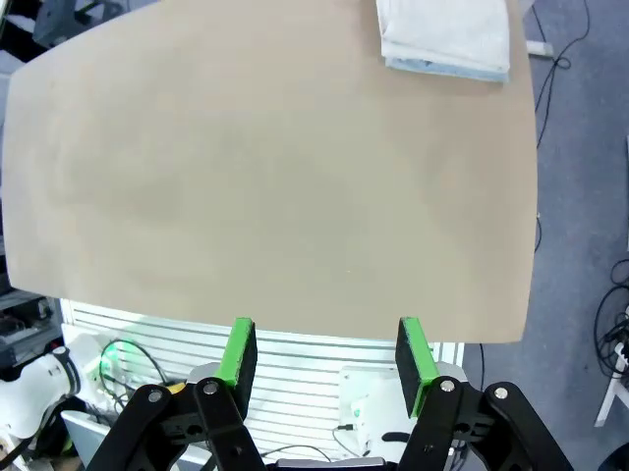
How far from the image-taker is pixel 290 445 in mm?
743

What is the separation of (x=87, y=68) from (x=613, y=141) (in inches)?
71.49

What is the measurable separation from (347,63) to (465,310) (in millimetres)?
401

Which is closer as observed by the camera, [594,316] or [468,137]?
[468,137]

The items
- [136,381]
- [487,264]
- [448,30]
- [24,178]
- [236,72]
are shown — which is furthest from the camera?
[136,381]

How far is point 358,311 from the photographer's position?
1.702 ft

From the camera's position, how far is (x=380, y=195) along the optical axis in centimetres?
48.9

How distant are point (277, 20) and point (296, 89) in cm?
13.0

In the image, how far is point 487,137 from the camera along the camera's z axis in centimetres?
44.5

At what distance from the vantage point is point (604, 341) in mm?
1196

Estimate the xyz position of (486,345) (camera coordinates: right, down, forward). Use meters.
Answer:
(0.712, 0.434, 1.336)

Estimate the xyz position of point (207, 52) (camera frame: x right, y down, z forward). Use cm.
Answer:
(-18.0, -31.7, 51.5)

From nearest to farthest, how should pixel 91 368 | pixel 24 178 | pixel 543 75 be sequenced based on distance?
pixel 24 178 → pixel 91 368 → pixel 543 75

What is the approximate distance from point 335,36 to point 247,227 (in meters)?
0.322

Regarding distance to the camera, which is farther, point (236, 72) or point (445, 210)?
point (236, 72)

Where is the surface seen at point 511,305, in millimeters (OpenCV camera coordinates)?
(289, 93, 467)

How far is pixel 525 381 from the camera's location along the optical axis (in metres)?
1.313

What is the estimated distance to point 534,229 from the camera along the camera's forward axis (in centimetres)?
44.5

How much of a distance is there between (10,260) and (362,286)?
2.995ft

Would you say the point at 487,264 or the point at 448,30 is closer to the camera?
the point at 448,30

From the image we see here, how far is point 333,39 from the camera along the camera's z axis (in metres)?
0.472

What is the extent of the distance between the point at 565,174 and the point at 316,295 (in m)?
1.241

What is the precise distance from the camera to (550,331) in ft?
4.138
